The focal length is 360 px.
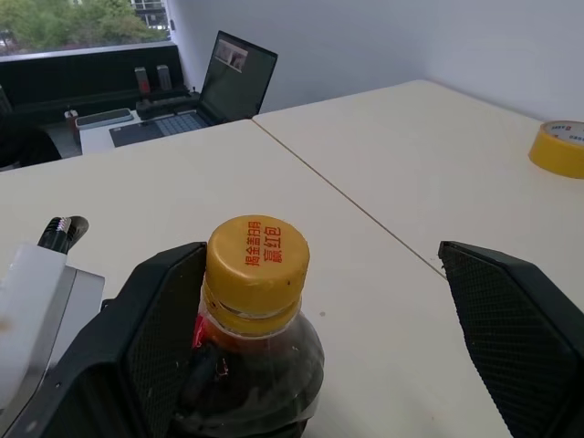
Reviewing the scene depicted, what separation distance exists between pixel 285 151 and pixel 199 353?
1.372ft

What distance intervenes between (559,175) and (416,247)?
0.252m

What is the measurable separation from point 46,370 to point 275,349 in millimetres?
58

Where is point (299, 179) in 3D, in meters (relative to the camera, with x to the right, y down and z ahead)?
(0.010, -0.052, 0.437)

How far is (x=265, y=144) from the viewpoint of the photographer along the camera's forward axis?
0.517 metres

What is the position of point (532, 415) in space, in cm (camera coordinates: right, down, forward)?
(4.4, 3.6, 6.7)

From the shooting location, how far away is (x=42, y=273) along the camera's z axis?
0.100 m

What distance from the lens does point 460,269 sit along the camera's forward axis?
0.093m

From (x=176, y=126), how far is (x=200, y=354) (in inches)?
35.28

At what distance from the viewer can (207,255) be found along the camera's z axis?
8.7 cm

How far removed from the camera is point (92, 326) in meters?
0.061

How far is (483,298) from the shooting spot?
8.2 centimetres

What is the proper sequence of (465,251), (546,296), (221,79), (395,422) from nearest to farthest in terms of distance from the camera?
(546,296)
(465,251)
(395,422)
(221,79)

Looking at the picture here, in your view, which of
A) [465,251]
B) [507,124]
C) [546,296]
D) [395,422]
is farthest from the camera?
[507,124]

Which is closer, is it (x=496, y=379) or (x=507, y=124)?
(x=496, y=379)

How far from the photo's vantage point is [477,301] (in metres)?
0.085

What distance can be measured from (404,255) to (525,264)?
10.10 inches

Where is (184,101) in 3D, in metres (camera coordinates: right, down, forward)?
(-0.290, -0.328, 0.967)

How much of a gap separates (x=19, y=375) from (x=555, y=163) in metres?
0.535

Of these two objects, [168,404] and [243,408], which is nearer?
[168,404]

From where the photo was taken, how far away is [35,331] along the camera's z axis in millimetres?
91

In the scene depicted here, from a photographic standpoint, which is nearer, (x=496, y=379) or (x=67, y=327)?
(x=496, y=379)

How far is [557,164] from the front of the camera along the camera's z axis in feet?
1.432
